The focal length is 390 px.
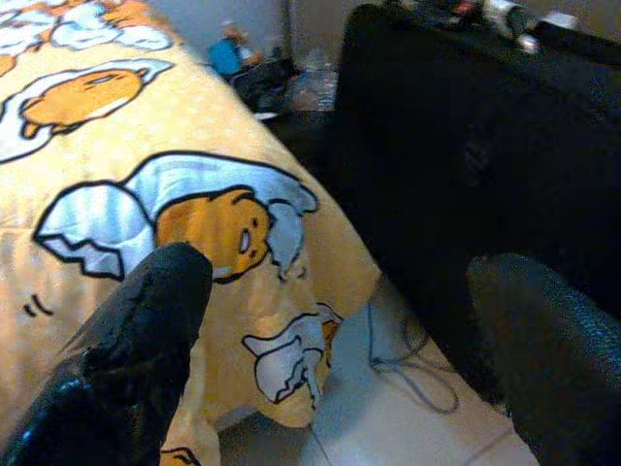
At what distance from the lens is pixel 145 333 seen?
0.220ft

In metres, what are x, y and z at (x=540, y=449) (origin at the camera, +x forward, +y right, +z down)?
(0.075, 0.044, 0.042)

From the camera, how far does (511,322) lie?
8.3cm

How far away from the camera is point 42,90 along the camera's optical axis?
481 millimetres

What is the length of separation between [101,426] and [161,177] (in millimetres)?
359

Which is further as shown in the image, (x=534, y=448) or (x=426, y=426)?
(x=426, y=426)

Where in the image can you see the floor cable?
[389,363]

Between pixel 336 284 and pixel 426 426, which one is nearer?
pixel 336 284

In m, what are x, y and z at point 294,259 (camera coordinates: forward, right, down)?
(0.474, -0.018, 0.037)

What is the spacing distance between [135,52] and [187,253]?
0.596 metres

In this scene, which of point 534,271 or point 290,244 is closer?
point 534,271

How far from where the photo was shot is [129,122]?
0.426 m

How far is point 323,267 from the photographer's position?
52.4 centimetres

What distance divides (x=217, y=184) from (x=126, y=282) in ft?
1.092

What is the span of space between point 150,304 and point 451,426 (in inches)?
34.08

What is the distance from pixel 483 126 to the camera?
56.0 cm

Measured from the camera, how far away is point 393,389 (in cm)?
83.4

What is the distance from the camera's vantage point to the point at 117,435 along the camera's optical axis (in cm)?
6.1
